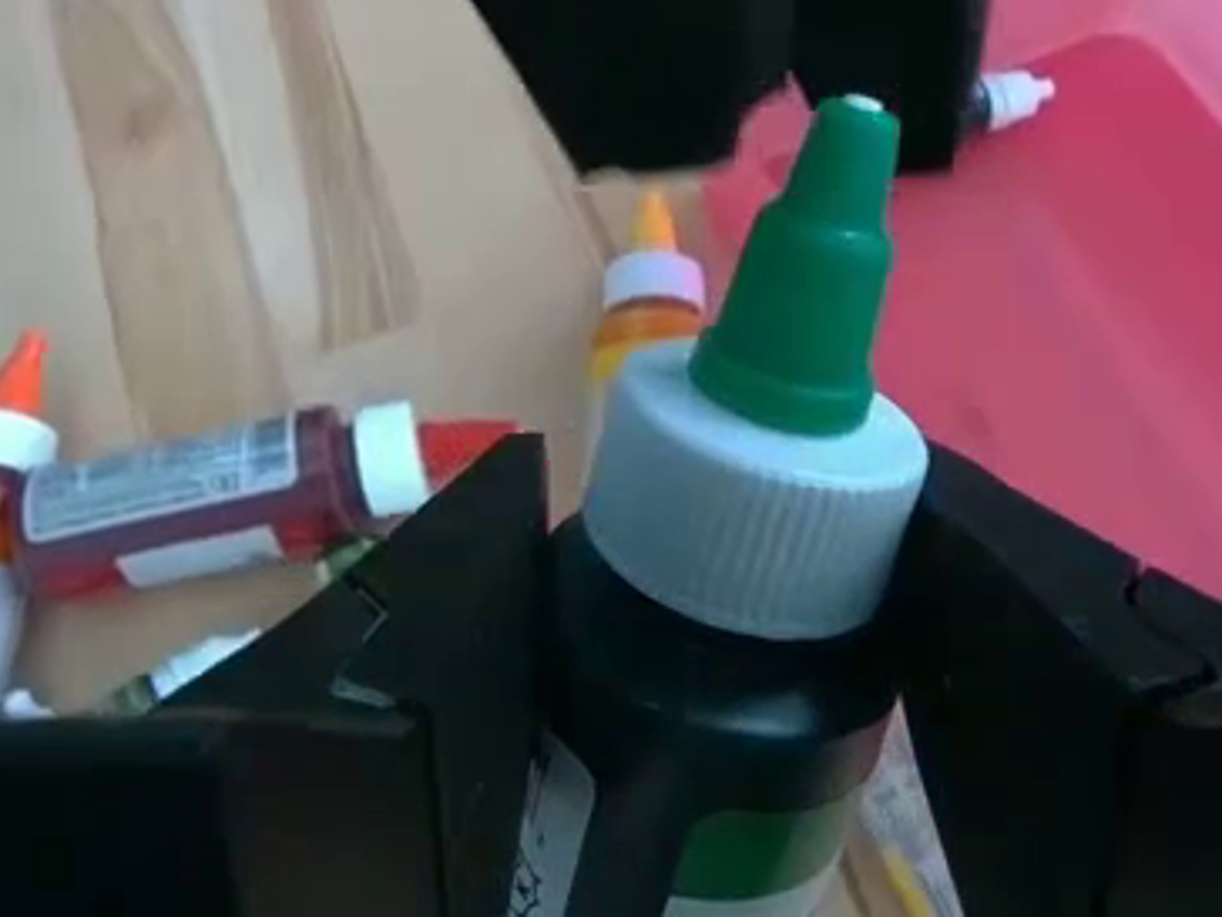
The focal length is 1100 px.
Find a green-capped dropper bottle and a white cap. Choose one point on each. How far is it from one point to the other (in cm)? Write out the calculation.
Green-capped dropper bottle: pixel (716, 676), depth: about 8.5 cm
White cap: pixel (746, 515), depth: about 8.3 cm
Difference in the image plane: about 1.3 cm
Depth difference = 8.5 - 8.3 = 0.2 cm
Distance = sqrt(difference in the image plane^2 + depth difference^2) = sqrt(1.3^2 + 0.2^2) = 1.3 cm
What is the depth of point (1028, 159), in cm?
34.2
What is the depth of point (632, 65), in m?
0.066
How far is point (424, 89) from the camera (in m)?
0.354
